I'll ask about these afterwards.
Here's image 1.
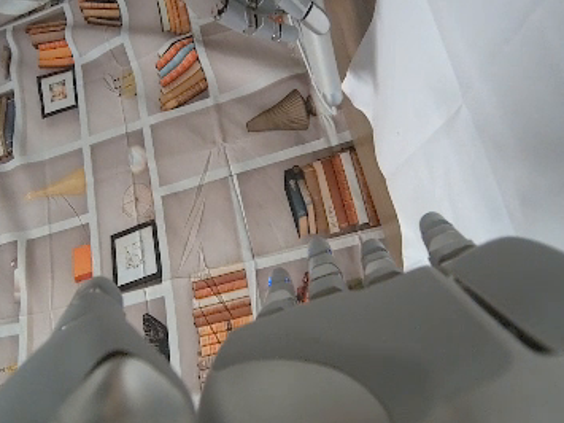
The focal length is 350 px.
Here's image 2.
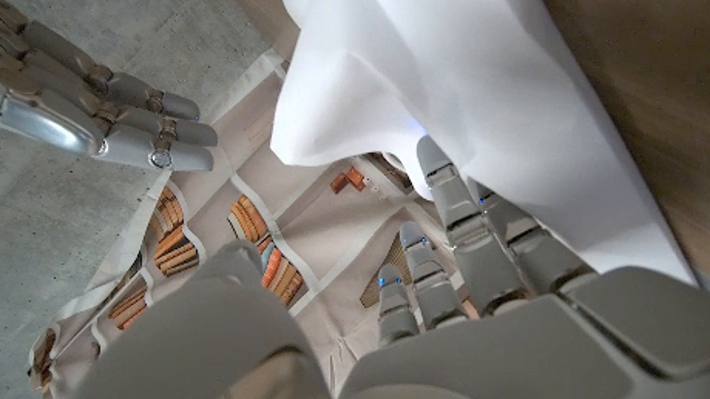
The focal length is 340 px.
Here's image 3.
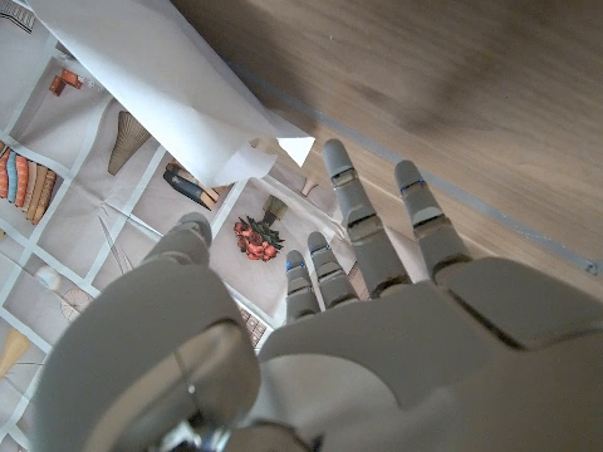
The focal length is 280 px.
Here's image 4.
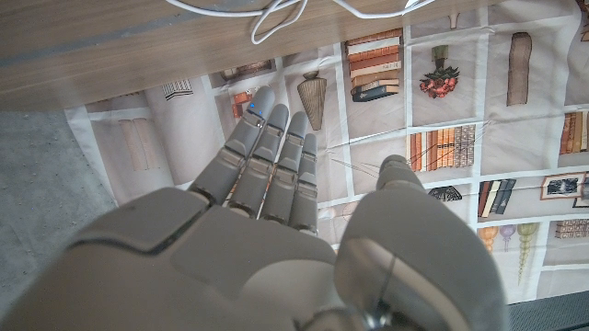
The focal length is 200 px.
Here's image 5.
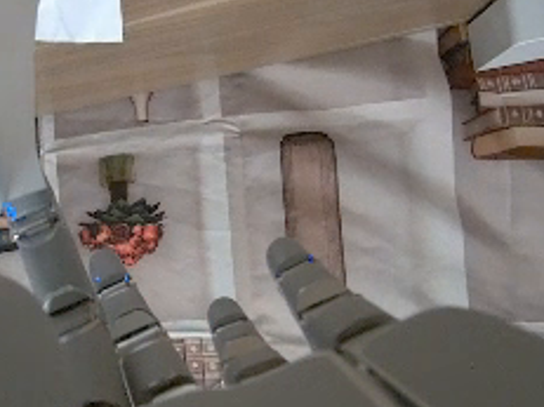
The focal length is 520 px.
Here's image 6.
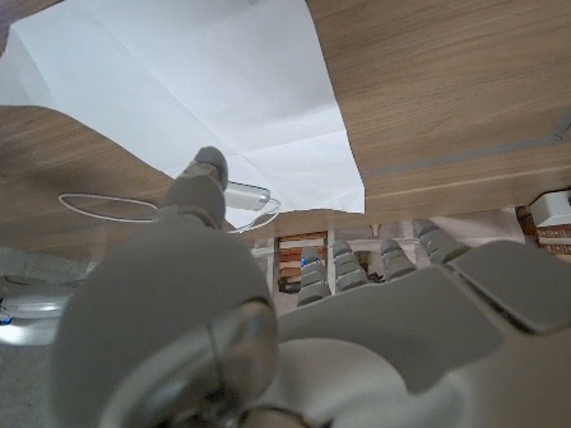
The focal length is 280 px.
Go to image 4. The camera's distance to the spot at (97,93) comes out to 16.9 in.
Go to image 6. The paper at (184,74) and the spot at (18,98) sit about 7.0 in from each other.
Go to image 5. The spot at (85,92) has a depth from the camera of 20.8 in.
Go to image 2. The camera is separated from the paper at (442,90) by 5.0 in.
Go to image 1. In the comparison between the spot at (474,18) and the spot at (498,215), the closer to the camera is the spot at (474,18).
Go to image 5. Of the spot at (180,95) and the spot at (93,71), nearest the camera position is the spot at (93,71).
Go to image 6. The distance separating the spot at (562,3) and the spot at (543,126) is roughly 6.9 in.
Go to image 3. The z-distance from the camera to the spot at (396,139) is 8.3 in.
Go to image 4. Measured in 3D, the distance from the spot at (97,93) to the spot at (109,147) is 6.6 in.
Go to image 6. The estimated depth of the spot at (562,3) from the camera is 7.8 in.
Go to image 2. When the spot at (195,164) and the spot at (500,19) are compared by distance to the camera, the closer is the spot at (500,19).
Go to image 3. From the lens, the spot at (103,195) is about 21.9 in away.
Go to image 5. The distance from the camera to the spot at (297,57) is 23.3 in.
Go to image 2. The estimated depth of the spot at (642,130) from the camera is 4.1 in.
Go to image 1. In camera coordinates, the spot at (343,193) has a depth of 24.9 in.
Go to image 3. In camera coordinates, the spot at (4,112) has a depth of 23.5 in.
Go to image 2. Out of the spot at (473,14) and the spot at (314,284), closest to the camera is the spot at (473,14).
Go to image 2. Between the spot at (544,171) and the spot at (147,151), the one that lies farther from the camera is the spot at (147,151).
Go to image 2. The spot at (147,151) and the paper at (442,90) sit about 6.8 in from each other.
